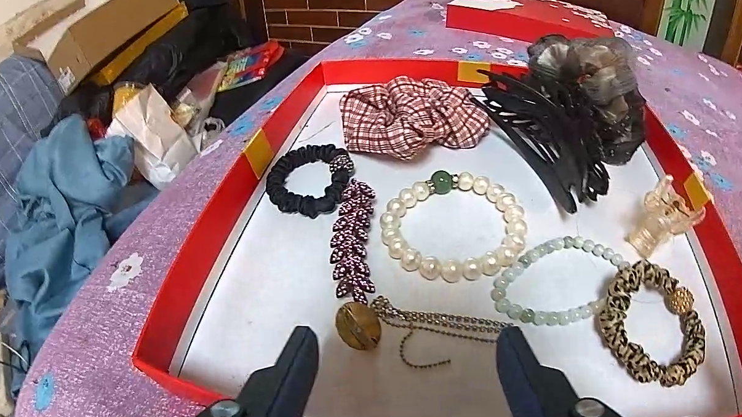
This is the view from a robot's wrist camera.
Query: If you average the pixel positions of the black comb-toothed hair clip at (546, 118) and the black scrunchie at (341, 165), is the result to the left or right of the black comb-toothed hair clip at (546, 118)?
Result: Left
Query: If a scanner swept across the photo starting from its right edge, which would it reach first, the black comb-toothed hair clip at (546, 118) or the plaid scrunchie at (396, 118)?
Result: The black comb-toothed hair clip
